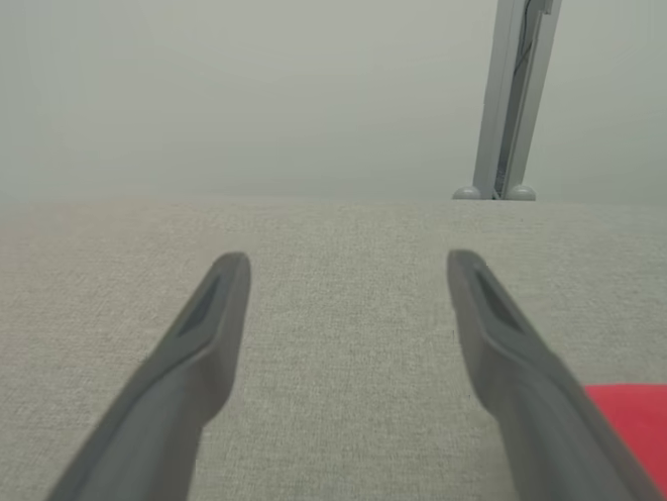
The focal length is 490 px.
Between the metal post at (518, 47) and the spot at pixel (3, 316), the lens is nearest to the spot at pixel (3, 316).
The distance of the metal post at (518, 47) from the spot at pixel (14, 400) is about sixty-two centimetres.
Measured point to point, the spot at pixel (3, 316) and the spot at pixel (43, 42) are fifty-three centimetres apart.
In the real scene, the spot at pixel (109, 292) and the spot at pixel (107, 43) are separated by forty-nine centimetres, point to point.
The estimated depth of the spot at pixel (43, 42) from the camera is sixty-seven centimetres.
The spot at pixel (544, 366) sits seven centimetres from the camera.
The spot at pixel (585, 80) and the spot at pixel (544, 366) sit about sixty-five centimetres from each other.
